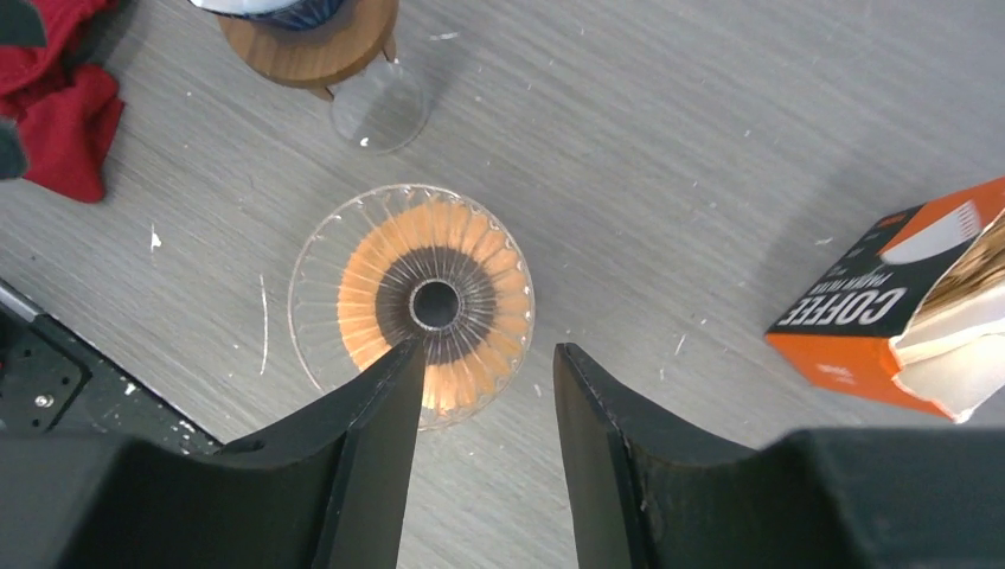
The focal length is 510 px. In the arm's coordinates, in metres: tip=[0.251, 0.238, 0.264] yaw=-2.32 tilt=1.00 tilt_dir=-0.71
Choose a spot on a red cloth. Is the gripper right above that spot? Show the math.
Red cloth: at (59, 107)
Spot straight below the gripper: (503, 353)
Error right in the image ~ -0.351 m
Error up in the image ~ 0.191 m
Image right, in the arm's axes = (cos(yaw), sin(yaw)) = (cos(-2.32), sin(-2.32)) = (-0.681, -0.732)
Image up, in the arm's axes = (-sin(yaw), cos(yaw)) = (0.732, -0.681)
Move = error right * image right + error up * image up = -0.351 * (-0.681, -0.732) + 0.191 * (0.732, -0.681) = (0.379, 0.127) m
New position = tip + move = (0.251, 0.238) + (0.379, 0.127) = (0.630, 0.365) m
Distance to move = sqrt(0.379**2 + 0.127**2) = 0.400 m
Lined up (within 0.02 m)? 0.400 >= 0.02, so no
